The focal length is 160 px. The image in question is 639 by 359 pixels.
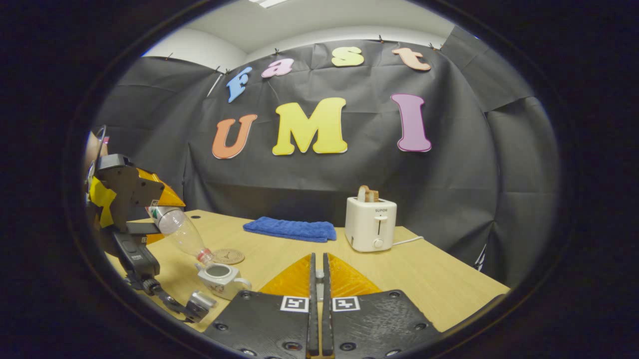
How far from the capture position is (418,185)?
1.903 feet

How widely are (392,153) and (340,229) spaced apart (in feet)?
1.364

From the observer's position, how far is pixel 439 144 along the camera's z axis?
523mm

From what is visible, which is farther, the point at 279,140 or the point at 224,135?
the point at 224,135

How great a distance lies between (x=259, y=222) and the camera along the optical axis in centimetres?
65.2

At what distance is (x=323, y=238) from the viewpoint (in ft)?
1.727

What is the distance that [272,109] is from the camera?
2.525ft

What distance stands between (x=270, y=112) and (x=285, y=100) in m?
0.110

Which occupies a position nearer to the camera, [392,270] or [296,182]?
[392,270]

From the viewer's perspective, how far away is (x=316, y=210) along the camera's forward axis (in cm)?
68.7

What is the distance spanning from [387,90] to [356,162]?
44.8cm

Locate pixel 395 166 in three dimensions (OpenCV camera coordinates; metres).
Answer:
(0.299, -0.080, 0.597)

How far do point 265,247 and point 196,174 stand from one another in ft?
2.863

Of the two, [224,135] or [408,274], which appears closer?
[408,274]

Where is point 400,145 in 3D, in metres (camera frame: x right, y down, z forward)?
(0.315, -0.173, 0.573)

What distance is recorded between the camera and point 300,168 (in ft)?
2.300

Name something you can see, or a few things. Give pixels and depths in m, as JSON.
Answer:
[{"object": "round coaster", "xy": [228, 256], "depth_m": 0.322}, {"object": "teapot", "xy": [222, 279], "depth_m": 0.152}, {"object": "folded blue towel", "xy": [291, 229], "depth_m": 0.597}, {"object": "white toaster", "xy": [370, 224], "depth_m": 0.406}, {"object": "light wooden table", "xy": [424, 269], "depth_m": 0.266}]

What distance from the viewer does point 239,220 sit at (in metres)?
0.709
